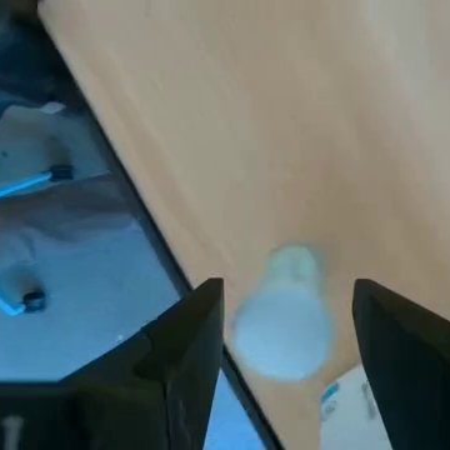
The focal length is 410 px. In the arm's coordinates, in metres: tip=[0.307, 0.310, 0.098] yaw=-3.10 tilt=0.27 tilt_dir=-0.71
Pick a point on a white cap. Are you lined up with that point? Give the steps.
White cap: pixel (284, 318)
Going straight down, the gripper lands at: (297, 293)
Gap right in the picture: about -0.003 m
Gap up in the picture: about -0.005 m
Picture right, in the arm's axes = (cos(yaw), sin(yaw)) = (cos(-3.10), sin(-3.10)) = (-0.999, -0.042)
Picture up, in the arm's axes = (-sin(yaw), cos(yaw)) = (0.042, -0.999)
Move = gap right * picture right + gap up * picture up = -0.003 * (-0.999, -0.042) + (-0.005) * (0.042, -0.999) = (0.003, 0.005) m
New position = tip + move = (0.307, 0.310) + (0.003, 0.005) = (0.310, 0.315) m
Length of the move = sqrt(0.003^2 + 0.005^2) = 0.006 m
Lined up (within 0.02 m)? 0.006 < 0.02, so yes
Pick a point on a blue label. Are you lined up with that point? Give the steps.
Blue label: pixel (349, 400)
Going straight down, the gripper lands at: (297, 293)
Gap right in the picture: about 0.017 m
Gap up in the picture: about -0.059 m
Picture right, in the arm's axes = (cos(yaw), sin(yaw)) = (cos(-3.10), sin(-3.10)) = (-0.999, -0.042)
Picture up, in the arm's axes = (-sin(yaw), cos(yaw)) = (0.042, -0.999)
Move = gap right * picture right + gap up * picture up = 0.017 * (-0.999, -0.042) + (-0.059) * (0.042, -0.999) = (-0.019, 0.058) m
New position = tip + move = (0.307, 0.310) + (-0.019, 0.058) = (0.288, 0.368) m
Length of the move = sqrt((-0.019)^2 + 0.058^2) = 0.061 m
Lined up (within 0.02 m)? 0.061 >= 0.02, so no
